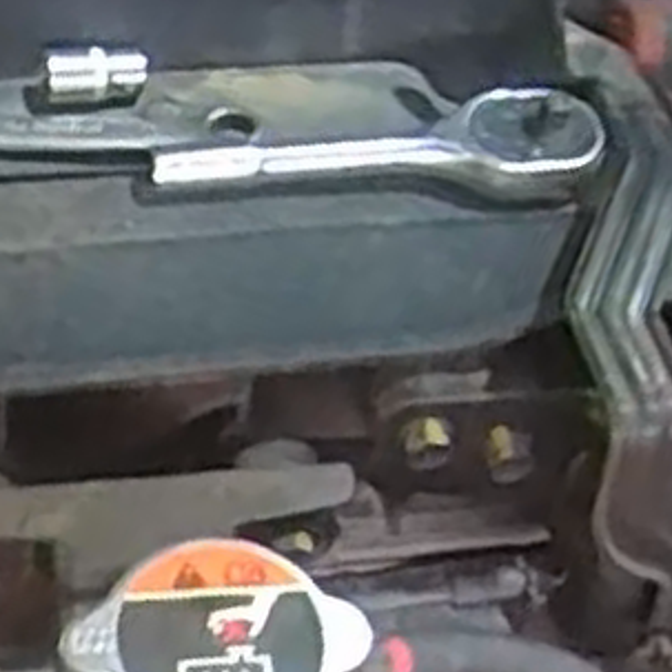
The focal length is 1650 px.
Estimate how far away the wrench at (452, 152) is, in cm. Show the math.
Opposite edges: (151, 158), (602, 155)
Actual span across the view ≈ 10.7 cm
Span in the image = sqrt((602 - 151)^2 + (158 - 155)^2) = 451 px
Distance = focal length * actual span / span in the image = 1650 * 10.7 / 451 = 39.1 cm
